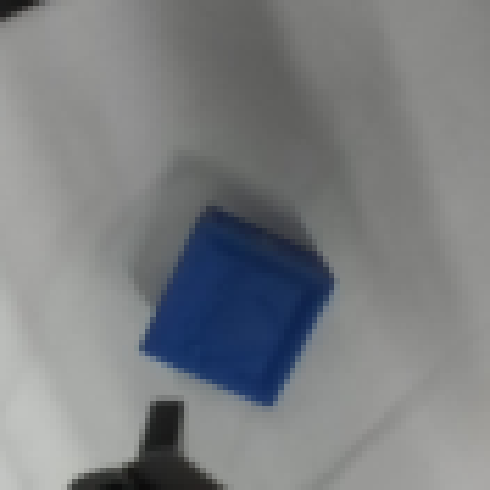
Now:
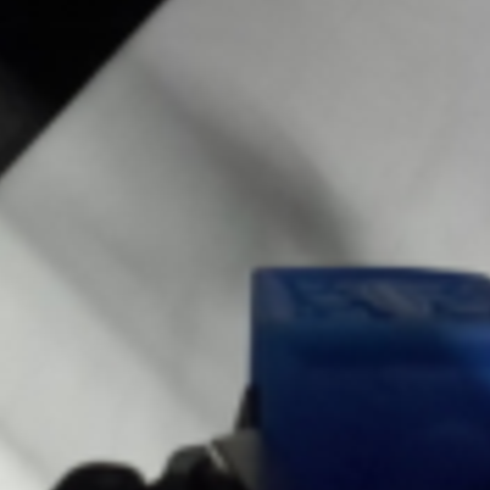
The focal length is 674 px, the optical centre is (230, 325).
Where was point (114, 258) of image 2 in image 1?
[30, 155]
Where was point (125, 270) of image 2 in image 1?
[36, 168]
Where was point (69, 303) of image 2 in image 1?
out of view
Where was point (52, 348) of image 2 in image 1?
out of view
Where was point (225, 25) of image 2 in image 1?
out of view
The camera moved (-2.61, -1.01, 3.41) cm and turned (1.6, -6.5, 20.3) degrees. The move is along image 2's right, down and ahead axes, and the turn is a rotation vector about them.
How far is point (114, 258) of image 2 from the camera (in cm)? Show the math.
In image 1: (30, 155)
Lens distortion: small
Corrected for the turn = (30, 155) rotated by (-1.6, 6.5, -20.3) degrees = (69, 243)
Shift in x = 69 - 114 = -45 px
Pixels from centre = 69 - 230 = -161 px
Depth = (focal length * move right - pixels from centre * move ahead) / shift = (674 * (-2.61) - (-161) * 3.41) / (-45) = (-1759.14 - (-549.01)) / (-45) = -1210.13 / (-45) = 26.9 cm
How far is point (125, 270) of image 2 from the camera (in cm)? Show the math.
In image 1: (36, 168)
Lens distortion: small
Corrected for the turn = (36, 168) rotated by (-1.6, 6.5, -20.3) degrees = (78, 253)
Shift in x = 78 - 125 = -47 px
Pixels from centre = 78 - 230 = -152 px
Depth = (focal length * move right - pixels from centre * move ahead) / shift = (674 * (-2.61) - (-152) * 3.41) / (-47) = (-1759.14 - (-518.32)) / (-47) = -1240.82 / (-47) = 26.4 cm
